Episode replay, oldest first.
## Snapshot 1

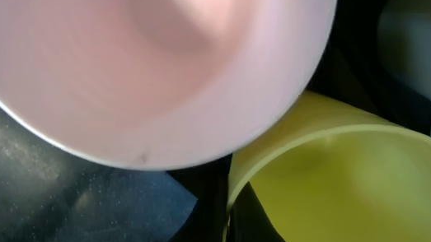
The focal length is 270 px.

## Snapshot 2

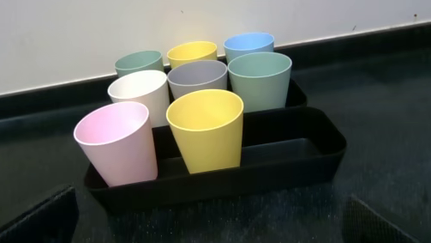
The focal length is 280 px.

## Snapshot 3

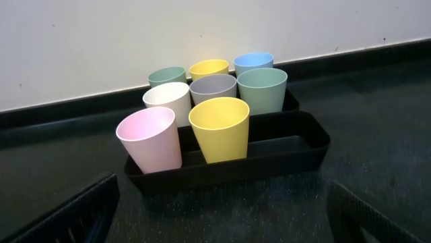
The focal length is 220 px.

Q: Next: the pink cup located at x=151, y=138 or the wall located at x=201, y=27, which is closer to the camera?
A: The pink cup.
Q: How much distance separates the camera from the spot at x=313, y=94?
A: Approximately 45.9 cm.
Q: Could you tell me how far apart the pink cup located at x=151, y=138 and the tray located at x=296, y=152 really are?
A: Approximately 17.4 cm.
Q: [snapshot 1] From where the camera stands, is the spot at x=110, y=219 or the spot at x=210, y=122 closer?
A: The spot at x=210, y=122.
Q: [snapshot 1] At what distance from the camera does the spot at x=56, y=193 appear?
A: Approximately 16.8 cm.
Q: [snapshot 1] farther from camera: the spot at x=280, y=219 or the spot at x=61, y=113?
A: The spot at x=280, y=219.
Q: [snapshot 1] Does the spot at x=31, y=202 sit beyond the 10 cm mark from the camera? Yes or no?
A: Yes.
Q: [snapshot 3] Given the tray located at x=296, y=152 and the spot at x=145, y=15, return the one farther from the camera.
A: The spot at x=145, y=15.
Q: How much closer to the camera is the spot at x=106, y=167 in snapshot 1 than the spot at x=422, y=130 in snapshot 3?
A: 15.5 cm.
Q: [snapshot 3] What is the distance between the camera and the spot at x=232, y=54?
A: Approximately 50.1 cm.
